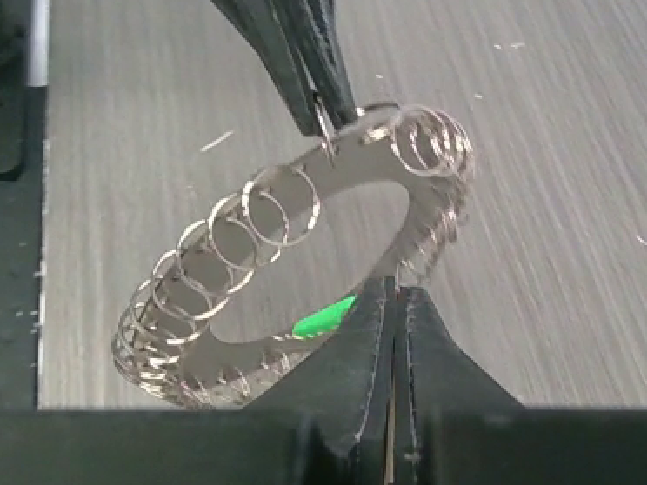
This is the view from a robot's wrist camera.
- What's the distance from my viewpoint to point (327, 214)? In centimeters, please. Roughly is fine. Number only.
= 42
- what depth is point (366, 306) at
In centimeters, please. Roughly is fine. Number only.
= 12
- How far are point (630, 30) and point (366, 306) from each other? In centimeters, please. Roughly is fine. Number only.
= 51
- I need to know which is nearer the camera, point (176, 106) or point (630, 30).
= point (176, 106)
